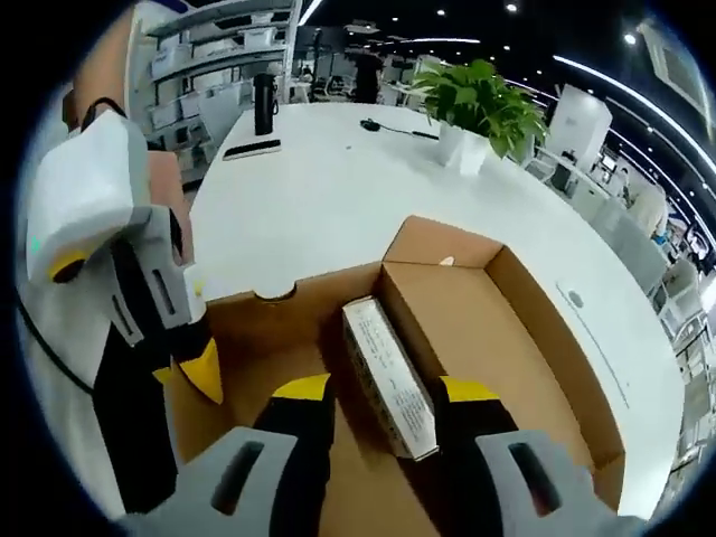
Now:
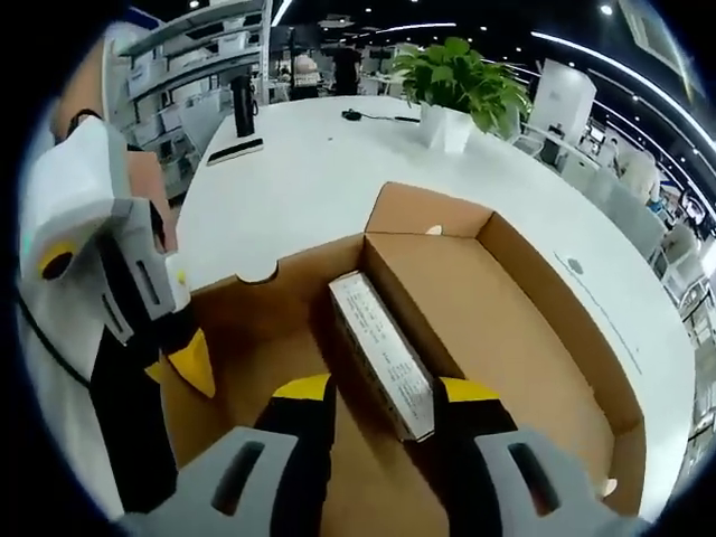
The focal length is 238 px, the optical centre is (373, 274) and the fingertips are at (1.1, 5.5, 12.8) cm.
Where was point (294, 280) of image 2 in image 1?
[310, 300]
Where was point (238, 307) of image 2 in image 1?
[252, 320]
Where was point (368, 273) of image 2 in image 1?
[381, 299]
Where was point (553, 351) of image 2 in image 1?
[545, 383]
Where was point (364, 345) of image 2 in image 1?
[372, 369]
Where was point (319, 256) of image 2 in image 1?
[336, 280]
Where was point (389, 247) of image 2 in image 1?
[404, 277]
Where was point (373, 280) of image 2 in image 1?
[385, 307]
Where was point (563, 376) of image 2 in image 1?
[553, 408]
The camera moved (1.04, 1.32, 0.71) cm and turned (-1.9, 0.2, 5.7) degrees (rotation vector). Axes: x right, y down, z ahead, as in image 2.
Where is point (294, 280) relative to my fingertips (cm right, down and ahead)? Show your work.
Match in image 1: (310, 300)
Lens distortion: small
Without the rotation = (310, 300) rotated by (1.9, -0.2, -5.7) degrees = (312, 298)
Parallax in x = 312 − 294 = 18 px
Pixels from centre = 312 − 373 = -61 px
Depth = (focal length × move right − pixels from centre × move ahead) ÷ parallax = (238 × 1.04 − (-61) × 0.71) ÷ 18 = (247.52 − (-43.31)) ÷ 18 = 290.83 ÷ 18 = 16.2 cm
Right of the camera ≈ -5.6 cm
Down from the camera ≈ 0.4 cm
From the fingertips = (right, down, depth) − fingertips = (-5.6, 0.4, 16.2) − (1.1, 5.5, 12.8) = (-6.7, -5.1, 3.4) cm
If I closed now, would that point be between the fingertips? no
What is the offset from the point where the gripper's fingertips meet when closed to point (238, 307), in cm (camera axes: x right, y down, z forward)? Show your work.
Match in image 1: (252, 320)
Lens distortion: too large to triangulate
Estimated depth ≈ 14.4 cm
Right of the camera ≈ -9.3 cm
Down from the camera ≈ 2.2 cm
From the fingertips = (right, down, depth) − fingertips = (-9.3, 2.2, 14.4) − (1.1, 5.5, 12.8) = (-10.4, -3.3, 1.6) cm
If I closed now, would that point be between the fingertips? no
